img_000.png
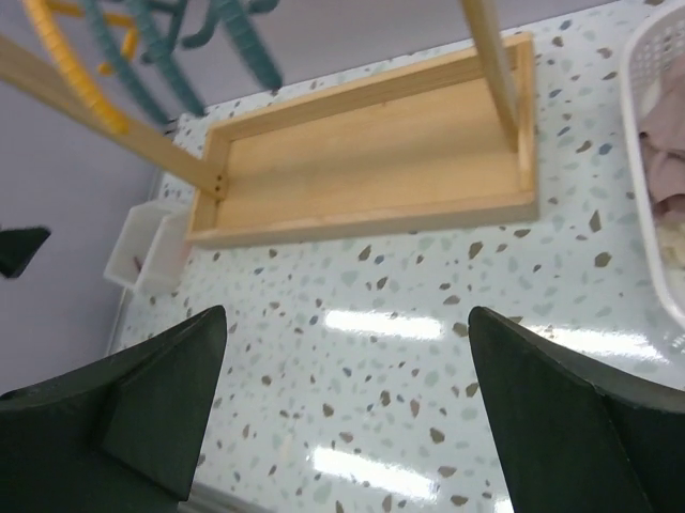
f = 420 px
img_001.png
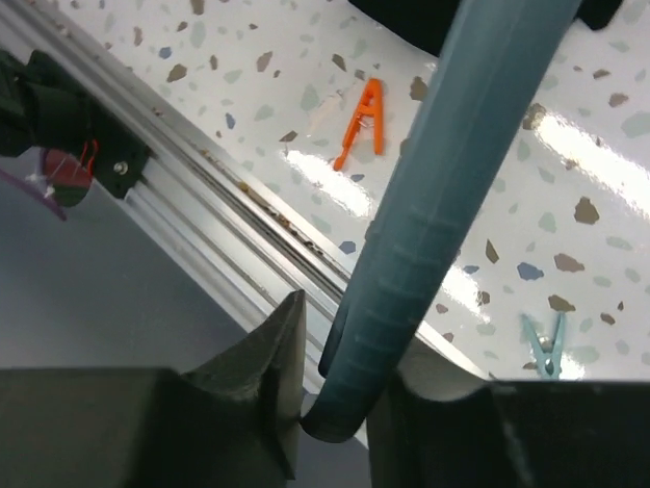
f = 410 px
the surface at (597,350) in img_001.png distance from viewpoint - 28.9 cm
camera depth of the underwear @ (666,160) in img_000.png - 38.9 cm
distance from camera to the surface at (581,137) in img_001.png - 28.0 cm
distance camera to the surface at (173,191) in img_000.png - 88.0 cm
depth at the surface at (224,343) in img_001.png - 42.0 cm
